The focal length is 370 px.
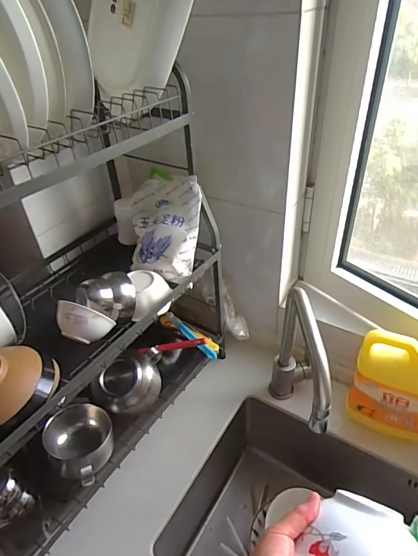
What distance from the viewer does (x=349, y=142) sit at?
2.072ft

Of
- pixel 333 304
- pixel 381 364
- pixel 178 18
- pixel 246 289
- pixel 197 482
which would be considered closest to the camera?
pixel 178 18

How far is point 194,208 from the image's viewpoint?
25.12 inches

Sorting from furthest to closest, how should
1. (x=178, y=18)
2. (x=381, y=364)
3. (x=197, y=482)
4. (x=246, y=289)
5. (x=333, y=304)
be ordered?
1. (x=246, y=289)
2. (x=333, y=304)
3. (x=197, y=482)
4. (x=381, y=364)
5. (x=178, y=18)

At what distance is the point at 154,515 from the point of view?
62.0 cm

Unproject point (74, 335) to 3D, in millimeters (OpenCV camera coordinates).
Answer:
(-188, 81, 523)

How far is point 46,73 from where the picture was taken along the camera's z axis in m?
0.381

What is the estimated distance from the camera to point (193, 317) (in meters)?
0.978

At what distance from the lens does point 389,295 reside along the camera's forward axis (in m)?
0.726

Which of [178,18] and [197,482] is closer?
[178,18]

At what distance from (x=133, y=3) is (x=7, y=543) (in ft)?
2.612

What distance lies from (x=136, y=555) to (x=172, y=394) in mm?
259

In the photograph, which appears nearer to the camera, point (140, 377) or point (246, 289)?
point (140, 377)

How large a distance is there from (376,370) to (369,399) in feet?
0.296

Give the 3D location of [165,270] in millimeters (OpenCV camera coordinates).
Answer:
(-74, -13, 633)

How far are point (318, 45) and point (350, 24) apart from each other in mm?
51

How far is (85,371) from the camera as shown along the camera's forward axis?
0.485 metres

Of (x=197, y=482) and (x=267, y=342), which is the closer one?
(x=197, y=482)

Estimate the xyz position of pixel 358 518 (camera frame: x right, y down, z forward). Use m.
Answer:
(0.150, 0.241, 0.373)

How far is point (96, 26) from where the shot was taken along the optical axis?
0.539 m

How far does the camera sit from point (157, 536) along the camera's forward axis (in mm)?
604

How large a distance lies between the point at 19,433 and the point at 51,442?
23.2 cm

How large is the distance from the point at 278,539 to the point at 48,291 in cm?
50.8
